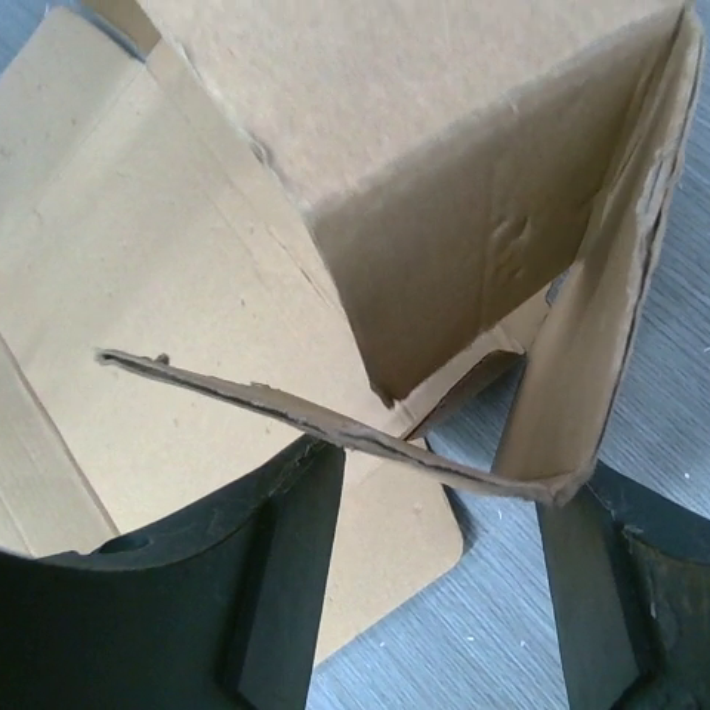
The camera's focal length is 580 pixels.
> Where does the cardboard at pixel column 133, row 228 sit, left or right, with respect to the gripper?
I'd say left.
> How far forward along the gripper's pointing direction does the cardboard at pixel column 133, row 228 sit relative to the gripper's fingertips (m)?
0.177 meters more.
